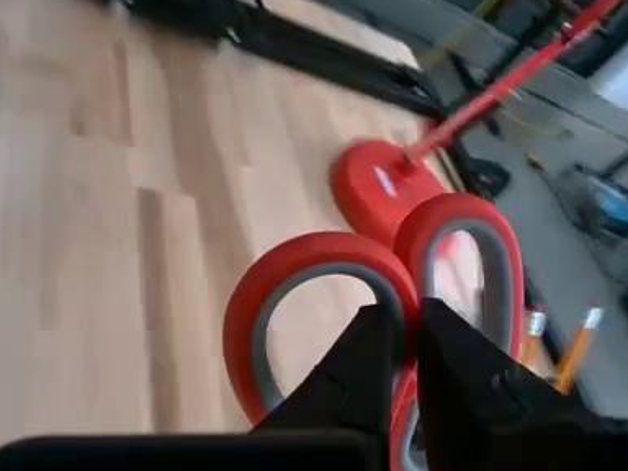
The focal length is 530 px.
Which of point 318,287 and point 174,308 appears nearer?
point 174,308

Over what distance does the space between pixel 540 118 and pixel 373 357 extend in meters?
4.088

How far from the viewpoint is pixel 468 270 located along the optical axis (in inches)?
21.87

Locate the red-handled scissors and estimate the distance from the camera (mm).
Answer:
(408, 344), 85 mm

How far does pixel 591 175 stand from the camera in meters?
3.184

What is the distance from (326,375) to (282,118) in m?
0.483

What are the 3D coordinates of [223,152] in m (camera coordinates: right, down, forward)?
(-0.076, -0.071, 0.460)

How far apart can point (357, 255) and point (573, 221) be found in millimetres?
3251

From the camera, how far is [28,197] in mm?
340

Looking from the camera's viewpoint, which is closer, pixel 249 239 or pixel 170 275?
pixel 170 275

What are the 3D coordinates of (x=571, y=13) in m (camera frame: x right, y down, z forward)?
(1.278, -1.099, 2.532)

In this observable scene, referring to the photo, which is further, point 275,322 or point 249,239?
point 249,239

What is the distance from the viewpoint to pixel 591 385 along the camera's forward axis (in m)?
2.090

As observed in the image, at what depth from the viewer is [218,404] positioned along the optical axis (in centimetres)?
32.3

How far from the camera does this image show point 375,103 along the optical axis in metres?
0.664

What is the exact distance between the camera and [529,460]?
44 millimetres

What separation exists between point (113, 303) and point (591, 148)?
4.330m

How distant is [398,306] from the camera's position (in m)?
0.099
